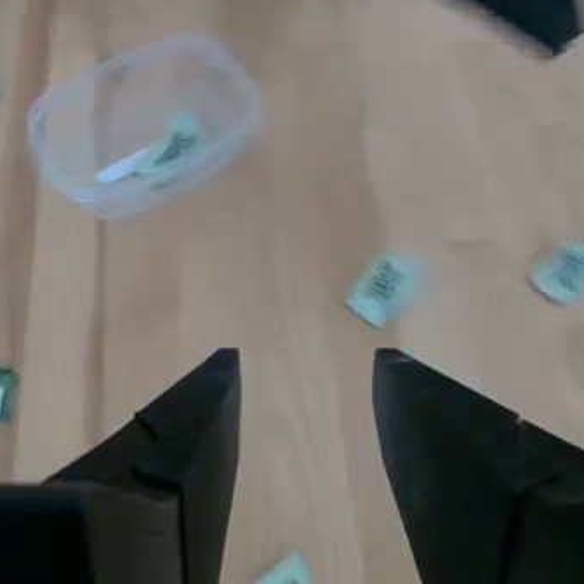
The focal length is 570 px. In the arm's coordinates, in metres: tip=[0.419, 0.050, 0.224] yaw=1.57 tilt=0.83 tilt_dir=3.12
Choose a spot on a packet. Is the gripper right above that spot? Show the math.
Packet: at (160, 150)
Spot straight below the gripper: (260, 497)
Gap right in the picture ≈ -0.070 m
Gap up in the picture ≈ 0.223 m
Picture right, in the arm's axes = (cos(yaw), sin(yaw)) = (cos(1.57), sin(1.57)) = (0.001, 1.000)
Picture up, in the arm's axes = (-sin(yaw), cos(yaw)) = (-1.000, 0.001)
Move = gap right * picture right + gap up * picture up = -0.070 * (0.001, 1.000) + 0.223 * (-1.000, 0.001) = (-0.223, -0.070) m
Goal = tip + move = (0.419, 0.050) + (-0.223, -0.070) = (0.196, -0.020) m
Distance to move = sqrt((-0.223)^2 + (-0.070)^2) = 0.234 m
Lined up (within 0.02 m)? 0.234 >= 0.02, so no
